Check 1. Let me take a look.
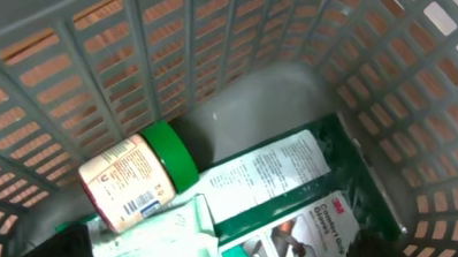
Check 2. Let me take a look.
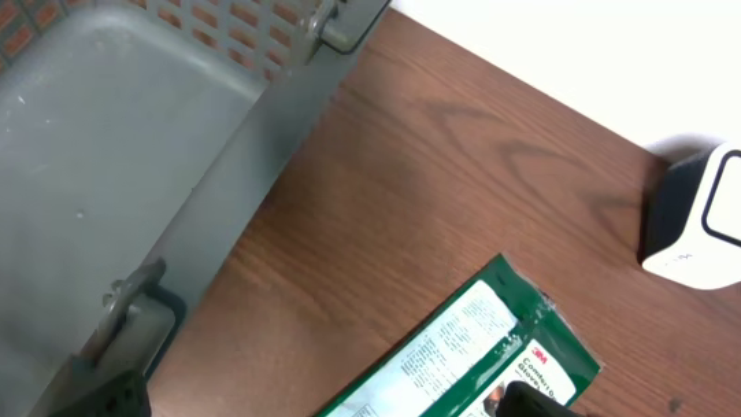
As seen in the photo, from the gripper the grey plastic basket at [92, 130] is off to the left.
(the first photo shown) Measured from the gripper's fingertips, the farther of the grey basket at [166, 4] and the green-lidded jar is the green-lidded jar.
